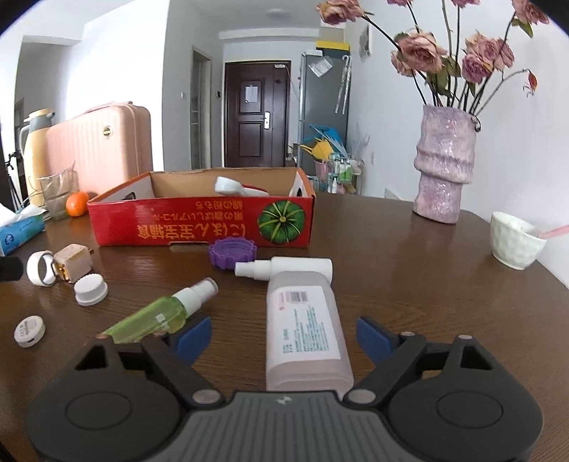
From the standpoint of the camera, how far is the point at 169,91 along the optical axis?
2315 millimetres

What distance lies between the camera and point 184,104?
2.777 meters

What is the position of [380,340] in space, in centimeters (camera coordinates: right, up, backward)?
(4.1, -3.6, -10.5)

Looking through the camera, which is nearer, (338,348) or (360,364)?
(338,348)

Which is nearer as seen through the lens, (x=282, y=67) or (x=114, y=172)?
(x=114, y=172)

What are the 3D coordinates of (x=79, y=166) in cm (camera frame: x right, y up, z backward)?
(-50.2, 22.0, -47.0)

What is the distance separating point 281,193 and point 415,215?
0.959 ft

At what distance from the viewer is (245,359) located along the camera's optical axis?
0.183m

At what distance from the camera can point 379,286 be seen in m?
0.275

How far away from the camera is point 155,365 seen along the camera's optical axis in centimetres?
6.8

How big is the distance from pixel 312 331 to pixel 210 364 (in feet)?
0.312

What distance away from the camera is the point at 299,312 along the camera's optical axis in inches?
5.43

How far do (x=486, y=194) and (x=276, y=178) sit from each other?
551 mm

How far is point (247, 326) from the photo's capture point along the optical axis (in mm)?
215

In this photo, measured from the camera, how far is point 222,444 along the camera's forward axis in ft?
0.133

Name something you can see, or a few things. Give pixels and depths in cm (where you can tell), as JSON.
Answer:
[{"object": "tabletop", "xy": [427, 284], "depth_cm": 27.9}, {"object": "small white spray bottle", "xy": [285, 269]}, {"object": "pale pink labelled bottle", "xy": [305, 331], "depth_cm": 12.6}]

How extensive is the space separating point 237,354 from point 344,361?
101 millimetres
